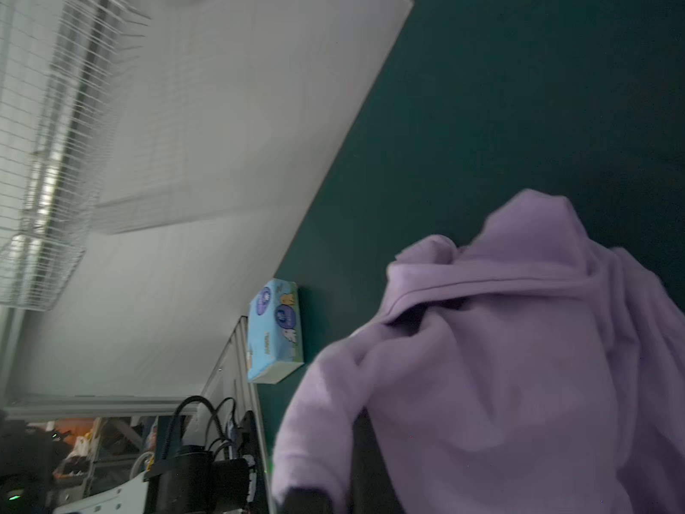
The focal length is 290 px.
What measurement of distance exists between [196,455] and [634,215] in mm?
532

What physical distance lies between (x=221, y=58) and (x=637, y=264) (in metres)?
0.528

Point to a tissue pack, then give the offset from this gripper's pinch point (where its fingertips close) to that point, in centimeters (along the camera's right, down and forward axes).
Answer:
(275,331), offset (-10.1, 6.0, 35.5)

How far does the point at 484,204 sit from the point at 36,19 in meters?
0.559

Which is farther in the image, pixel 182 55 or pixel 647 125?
pixel 182 55

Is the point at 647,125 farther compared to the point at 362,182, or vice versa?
the point at 362,182

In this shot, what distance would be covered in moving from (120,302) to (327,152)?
50.1 cm

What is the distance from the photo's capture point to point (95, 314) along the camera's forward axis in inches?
21.65

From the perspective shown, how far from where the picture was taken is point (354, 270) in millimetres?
425

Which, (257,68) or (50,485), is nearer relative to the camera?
(50,485)

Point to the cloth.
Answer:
(515, 378)

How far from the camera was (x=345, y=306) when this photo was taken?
1.375 feet

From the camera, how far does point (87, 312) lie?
543 millimetres

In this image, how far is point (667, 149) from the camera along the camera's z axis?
20.6 centimetres

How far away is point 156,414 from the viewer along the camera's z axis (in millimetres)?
710

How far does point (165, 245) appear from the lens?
0.538 meters

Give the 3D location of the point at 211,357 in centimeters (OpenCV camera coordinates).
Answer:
(-33.4, 23.7, 72.2)

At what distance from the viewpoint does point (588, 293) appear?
0.153 m

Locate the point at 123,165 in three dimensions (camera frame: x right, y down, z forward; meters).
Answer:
(-0.354, -0.138, 0.445)
